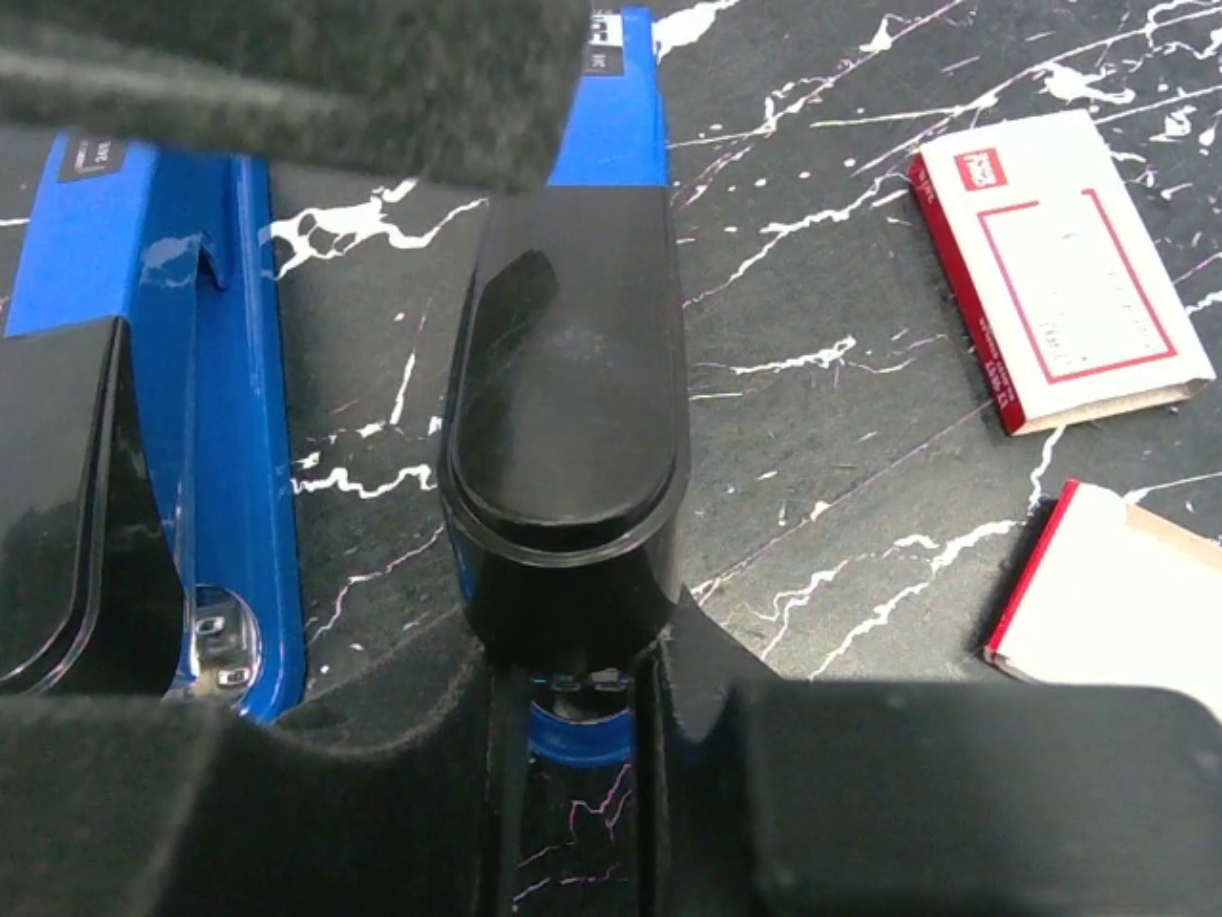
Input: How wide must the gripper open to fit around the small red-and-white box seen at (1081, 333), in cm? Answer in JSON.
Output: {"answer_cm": 4.1}
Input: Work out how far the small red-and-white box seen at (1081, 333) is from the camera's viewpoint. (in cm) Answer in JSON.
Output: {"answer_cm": 16.6}
